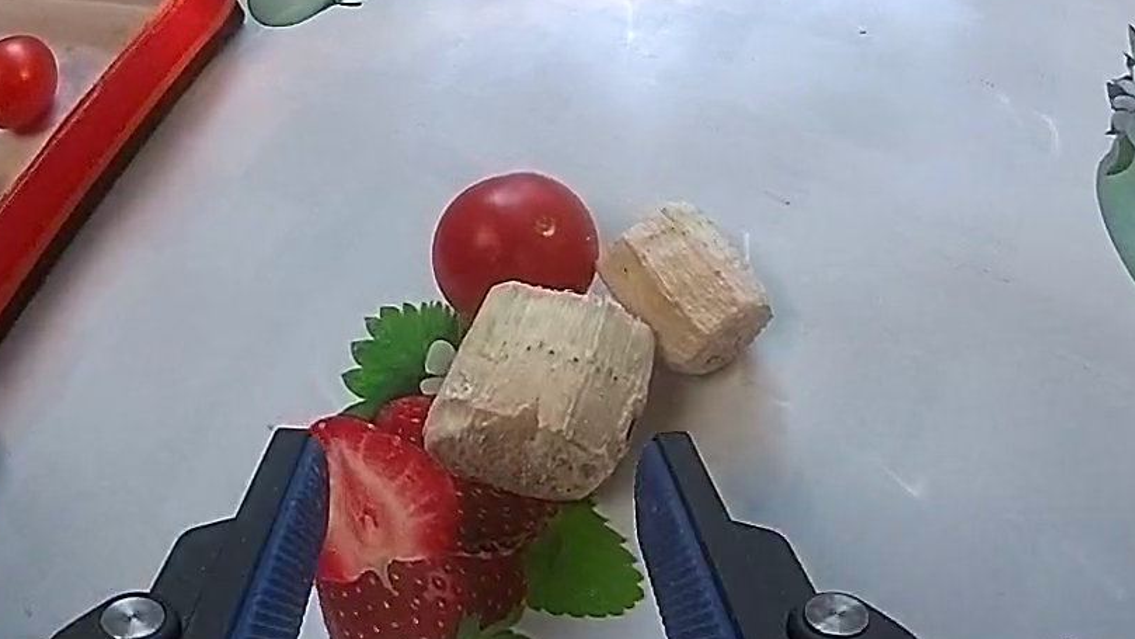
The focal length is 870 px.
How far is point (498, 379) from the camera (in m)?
0.137
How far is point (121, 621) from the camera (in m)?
0.076
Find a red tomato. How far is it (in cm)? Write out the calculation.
Pixel: (511, 229)
Edges: (432, 257), (592, 222)
Apparent size = sqrt((592 - 432)^2 + (257 - 222)^2) = 164 px
True size: about 3.1 cm
Depth = focal length * true size / apparent size = 870 * 3.1 / 164 = 16.4 cm
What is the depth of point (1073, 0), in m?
0.189
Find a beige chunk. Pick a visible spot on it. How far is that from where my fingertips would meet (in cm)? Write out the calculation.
Where the fingertips would meet: pixel (481, 468), depth: about 12.9 cm
Beige chunk: pixel (542, 393), depth: about 13.5 cm
Ahead = object depth - fingertip depth = 13.5 - 12.9 = 0.6 cm
Right of the fingertips: about 1.0 cm
Down from the fingertips: about -1.1 cm
Distance = sqrt(ahead^2 + right^2 + down^2) = sqrt(0.6^2 + 1.0^2 + (-1.1)^2) = 1.6 cm
